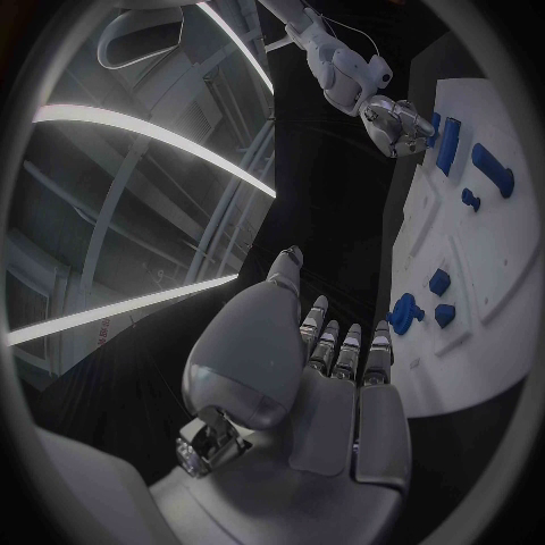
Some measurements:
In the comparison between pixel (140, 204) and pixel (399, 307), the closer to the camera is pixel (399, 307).
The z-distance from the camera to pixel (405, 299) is 18.8 cm.
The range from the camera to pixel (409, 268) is 22.4 cm.
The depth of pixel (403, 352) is 16.9 cm.
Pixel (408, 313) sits 17.5 cm from the camera.
